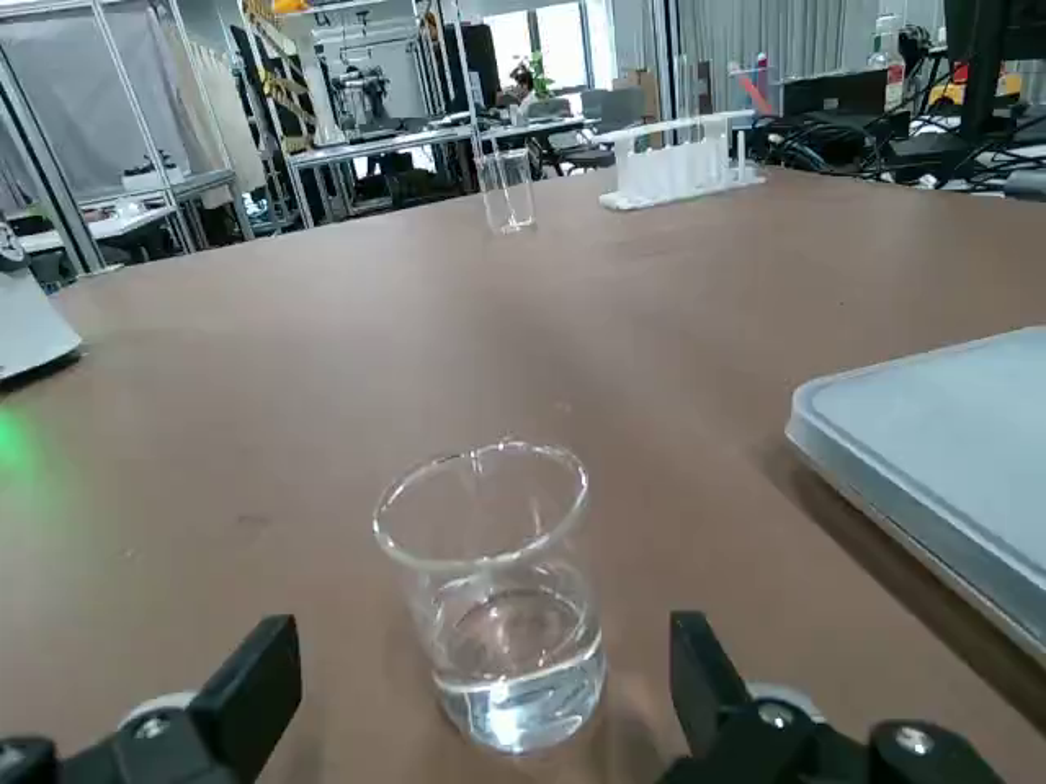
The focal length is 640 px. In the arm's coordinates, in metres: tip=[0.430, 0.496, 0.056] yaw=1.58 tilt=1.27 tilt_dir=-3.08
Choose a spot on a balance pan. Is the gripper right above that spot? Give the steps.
Balance pan: at (965, 474)
Going straight down, the gripper lands at: (514, 716)
Gap right in the picture ≈ 0.147 m
Gap up in the picture ≈ 0.052 m
Picture right, in the arm's axes = (cos(yaw), sin(yaw)) = (cos(1.58), sin(1.58)) = (-0.009, 1.000)
Picture up, in the arm's axes = (-sin(yaw), cos(yaw)) = (-1.000, -0.009)
Move = gap right × picture right + gap up × picture up = 0.147 × (-0.009, 1.000) + 0.052 × (-1.000, -0.009) = (-0.053, 0.147) m
Goal = tip + move = (0.430, 0.496) + (-0.053, 0.147) = (0.377, 0.643) m
Length of the move = √((-0.053)² + 0.147²) = 0.156 m
Lined up (within 0.02 m)? 0.156 ≥ 0.02, so no
